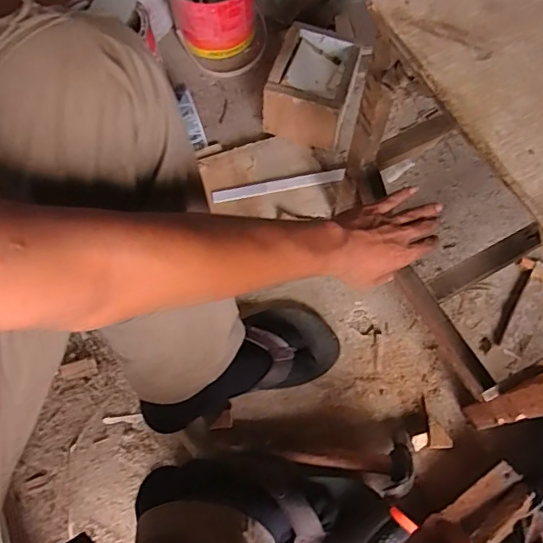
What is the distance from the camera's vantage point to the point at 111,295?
29.7 centimetres

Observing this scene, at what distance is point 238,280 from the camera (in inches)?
14.29

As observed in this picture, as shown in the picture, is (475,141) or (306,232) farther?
(306,232)

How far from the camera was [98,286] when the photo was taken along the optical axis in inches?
11.25

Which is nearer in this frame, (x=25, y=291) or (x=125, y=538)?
(x=25, y=291)

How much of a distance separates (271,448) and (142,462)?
186mm

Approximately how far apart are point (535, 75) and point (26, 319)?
0.379m

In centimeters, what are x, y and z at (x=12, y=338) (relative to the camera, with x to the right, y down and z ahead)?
(-17.5, 4.4, 34.9)

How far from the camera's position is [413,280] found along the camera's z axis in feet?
2.110

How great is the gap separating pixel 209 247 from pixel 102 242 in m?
0.075

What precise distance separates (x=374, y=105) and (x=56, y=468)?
0.626 meters

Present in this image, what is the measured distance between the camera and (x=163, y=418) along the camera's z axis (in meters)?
0.652

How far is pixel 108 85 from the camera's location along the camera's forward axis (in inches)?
12.33

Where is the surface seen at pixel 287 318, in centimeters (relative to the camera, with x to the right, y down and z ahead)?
(2.3, 6.4, 70.8)

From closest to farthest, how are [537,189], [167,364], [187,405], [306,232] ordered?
[537,189] → [306,232] → [167,364] → [187,405]

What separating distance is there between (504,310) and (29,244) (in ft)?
2.191

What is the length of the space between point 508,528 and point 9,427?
54.4 cm

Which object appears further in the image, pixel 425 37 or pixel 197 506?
pixel 197 506

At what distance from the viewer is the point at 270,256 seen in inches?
15.08

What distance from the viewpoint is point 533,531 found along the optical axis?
59.3 cm

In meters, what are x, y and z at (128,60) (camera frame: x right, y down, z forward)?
(-0.092, -0.137, 0.318)

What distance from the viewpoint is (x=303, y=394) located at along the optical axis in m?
0.697

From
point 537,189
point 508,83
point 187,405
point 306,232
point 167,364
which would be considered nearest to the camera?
point 537,189
